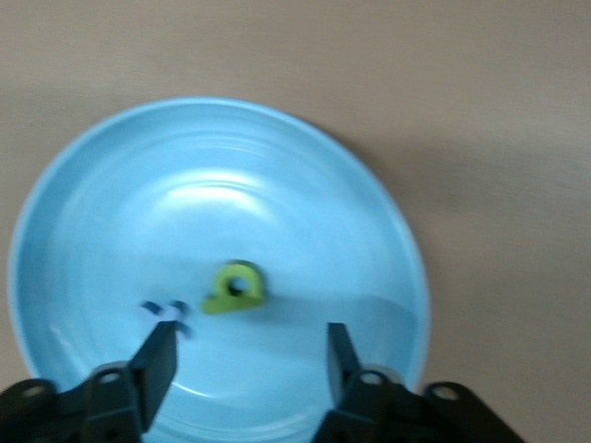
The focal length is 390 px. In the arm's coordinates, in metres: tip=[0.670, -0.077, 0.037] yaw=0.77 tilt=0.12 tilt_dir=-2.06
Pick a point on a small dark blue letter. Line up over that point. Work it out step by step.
Small dark blue letter: pixel (164, 310)
Where the gripper would land: (261, 323)
Error right in the picture ≈ -0.050 m
Error up in the picture ≈ 0.006 m
Picture right, in the arm's axes = (cos(yaw), sin(yaw)) = (cos(0.77), sin(0.77)) = (0.718, 0.696)
Picture up, in the arm's axes = (-sin(yaw), cos(yaw)) = (-0.696, 0.718)
Move = error right × picture right + error up × picture up = -0.050 × (0.718, 0.696) + 0.006 × (-0.696, 0.718) = (-0.040, -0.030) m
Target = tip + move = (0.670, -0.077) + (-0.040, -0.030) = (0.630, -0.107) m
Distance to move = √((-0.040)² + (-0.030)²) = 0.050 m
Lined up to begin with (within 0.02 m)? 0.050 ≥ 0.02, so no
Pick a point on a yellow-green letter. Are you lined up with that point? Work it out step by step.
Yellow-green letter: pixel (236, 289)
Where the gripper would land: (261, 323)
Error right in the picture ≈ -0.012 m
Error up in the picture ≈ 0.017 m
Picture right, in the arm's axes = (cos(yaw), sin(yaw)) = (cos(0.77), sin(0.77)) = (0.718, 0.696)
Picture up, in the arm's axes = (-sin(yaw), cos(yaw)) = (-0.696, 0.718)
Move = error right × picture right + error up × picture up = -0.012 × (0.718, 0.696) + 0.017 × (-0.696, 0.718) = (-0.020, 0.004) m
Target = tip + move = (0.670, -0.077) + (-0.020, 0.004) = (0.650, -0.073) m
Distance to move = √((-0.020)² + 0.004²) = 0.02040 m
Lined up (within 0.02 m)? 0.02040 ≥ 0.02, so no
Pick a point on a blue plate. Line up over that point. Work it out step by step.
Blue plate: pixel (72, 194)
Where the gripper would land: (261, 323)
Error right in the picture ≈ -0.089 m
Error up in the picture ≈ 0.068 m
Picture right, in the arm's axes = (cos(yaw), sin(yaw)) = (cos(0.77), sin(0.77)) = (0.718, 0.696)
Picture up, in the arm's axes = (-sin(yaw), cos(yaw)) = (-0.696, 0.718)
Move = error right × picture right + error up × picture up = -0.089 × (0.718, 0.696) + 0.068 × (-0.696, 0.718) = (-0.111, -0.013) m
Target = tip + move = (0.670, -0.077) + (-0.111, -0.013) = (0.559, -0.090) m
Distance to move = √((-0.111)² + (-0.013)²) = 0.112 m
Lined up to begin with (within 0.02 m)? 0.112 ≥ 0.02, so no
